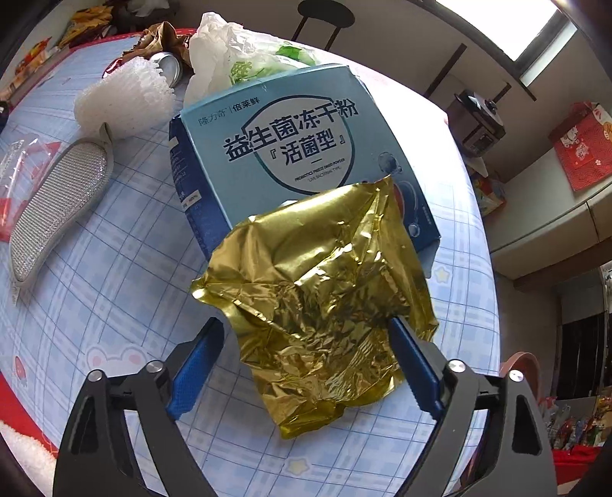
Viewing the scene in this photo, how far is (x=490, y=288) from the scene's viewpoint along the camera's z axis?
0.551ft

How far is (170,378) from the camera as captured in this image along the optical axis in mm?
64

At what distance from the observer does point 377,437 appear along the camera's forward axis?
0.417 ft

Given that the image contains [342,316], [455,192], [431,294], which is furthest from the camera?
[455,192]

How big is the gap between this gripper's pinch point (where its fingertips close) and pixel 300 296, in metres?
0.05

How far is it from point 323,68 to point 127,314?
0.21 metres

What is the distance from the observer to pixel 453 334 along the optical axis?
0.15m

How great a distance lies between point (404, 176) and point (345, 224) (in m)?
0.06

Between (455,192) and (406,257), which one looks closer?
(406,257)

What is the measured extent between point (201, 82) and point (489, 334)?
1.053 ft

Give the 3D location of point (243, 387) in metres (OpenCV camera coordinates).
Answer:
(-0.039, 0.085, 0.130)

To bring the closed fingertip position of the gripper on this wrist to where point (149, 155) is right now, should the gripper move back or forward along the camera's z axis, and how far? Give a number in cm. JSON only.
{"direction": "forward", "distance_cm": 3.6}

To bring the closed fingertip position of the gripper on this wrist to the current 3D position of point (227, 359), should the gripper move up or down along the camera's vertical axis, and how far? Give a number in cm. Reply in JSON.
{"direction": "down", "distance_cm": 3.0}

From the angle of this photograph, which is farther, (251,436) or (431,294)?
(431,294)

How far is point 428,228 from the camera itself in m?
0.13

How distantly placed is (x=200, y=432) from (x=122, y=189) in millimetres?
197

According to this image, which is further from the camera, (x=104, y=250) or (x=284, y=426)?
(x=104, y=250)

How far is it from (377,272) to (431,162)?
0.743 ft

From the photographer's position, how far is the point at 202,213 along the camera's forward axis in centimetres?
11.4

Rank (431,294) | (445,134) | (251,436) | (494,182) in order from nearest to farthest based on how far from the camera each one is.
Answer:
1. (251,436)
2. (431,294)
3. (445,134)
4. (494,182)

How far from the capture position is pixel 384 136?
119 mm

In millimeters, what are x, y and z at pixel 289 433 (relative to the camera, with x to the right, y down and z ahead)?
(-9, 103, 106)

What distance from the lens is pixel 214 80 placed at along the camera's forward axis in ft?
0.43

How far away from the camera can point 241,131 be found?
11.1cm

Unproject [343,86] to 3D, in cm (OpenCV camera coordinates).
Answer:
(2.3, -10.1, 11.4)

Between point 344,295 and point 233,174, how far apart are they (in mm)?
79

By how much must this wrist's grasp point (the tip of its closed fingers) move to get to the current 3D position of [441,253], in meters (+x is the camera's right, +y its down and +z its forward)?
(0.122, -0.037, 0.058)
